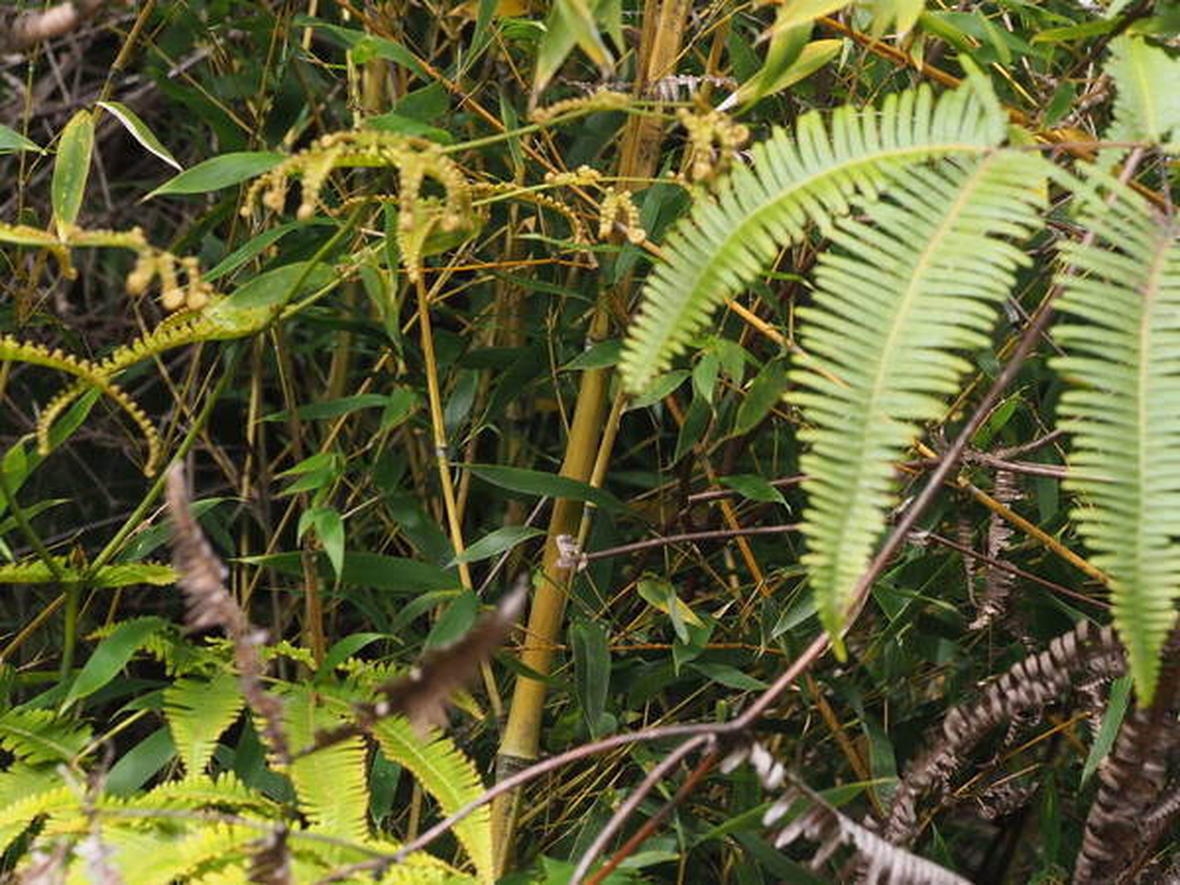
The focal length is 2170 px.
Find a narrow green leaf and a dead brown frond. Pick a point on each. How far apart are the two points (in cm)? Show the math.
Narrow green leaf: pixel (370, 571), depth: about 115.6 cm
Dead brown frond: pixel (221, 612), depth: about 87.1 cm
Gap across the image: about 3.1 cm
Depth gap = 115.6 - 87.1 = 28.5 cm
Straight-line distance = sqrt(gap across the image^2 + depth gap^2) = sqrt(3.1^2 + 28.5^2) = 28.7 cm
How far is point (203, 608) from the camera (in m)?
0.87
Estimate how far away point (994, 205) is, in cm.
87.5
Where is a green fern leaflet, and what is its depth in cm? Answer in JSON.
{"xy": [897, 341], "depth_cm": 84.7}
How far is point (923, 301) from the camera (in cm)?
85.3
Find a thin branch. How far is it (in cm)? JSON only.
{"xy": [689, 539], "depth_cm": 117.8}
